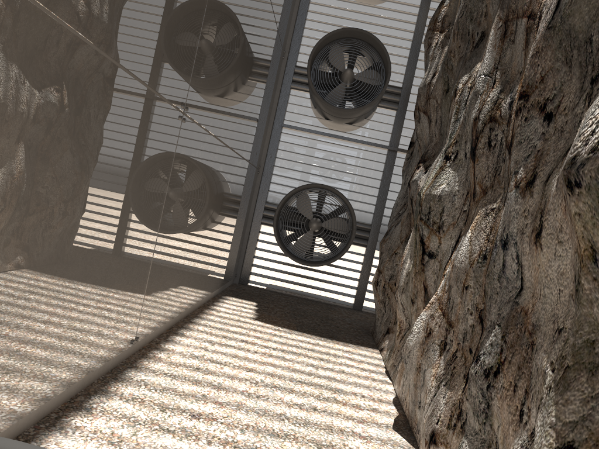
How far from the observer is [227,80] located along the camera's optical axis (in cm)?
669

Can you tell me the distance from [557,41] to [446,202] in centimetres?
230

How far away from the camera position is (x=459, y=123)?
18.7ft

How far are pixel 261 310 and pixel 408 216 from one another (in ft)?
9.93

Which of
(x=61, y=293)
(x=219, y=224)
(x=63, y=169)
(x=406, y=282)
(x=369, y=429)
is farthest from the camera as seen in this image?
(x=219, y=224)

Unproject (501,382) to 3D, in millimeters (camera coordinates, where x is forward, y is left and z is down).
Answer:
(3239, -1258, 984)

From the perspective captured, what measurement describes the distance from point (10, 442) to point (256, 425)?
2.21 meters

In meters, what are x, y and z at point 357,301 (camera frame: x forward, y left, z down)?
(11.30, -1.25, 1.69)

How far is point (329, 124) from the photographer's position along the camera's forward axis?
1141cm

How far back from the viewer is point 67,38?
2.88 metres

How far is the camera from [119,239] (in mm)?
4252

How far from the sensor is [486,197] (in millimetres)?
4394

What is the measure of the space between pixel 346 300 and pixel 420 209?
5.93 m

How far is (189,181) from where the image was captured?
596cm

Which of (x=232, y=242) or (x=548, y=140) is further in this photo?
(x=232, y=242)

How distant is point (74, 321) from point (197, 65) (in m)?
2.86

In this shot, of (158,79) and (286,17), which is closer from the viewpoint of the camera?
(158,79)

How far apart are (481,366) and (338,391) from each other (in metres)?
2.45

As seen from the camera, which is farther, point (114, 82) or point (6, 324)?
point (114, 82)

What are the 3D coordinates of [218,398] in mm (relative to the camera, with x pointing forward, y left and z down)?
(4704, 735, 1578)

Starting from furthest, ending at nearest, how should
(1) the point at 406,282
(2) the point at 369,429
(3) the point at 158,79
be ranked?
(1) the point at 406,282 → (2) the point at 369,429 → (3) the point at 158,79

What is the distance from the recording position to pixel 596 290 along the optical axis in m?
2.28

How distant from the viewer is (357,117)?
10.6 metres
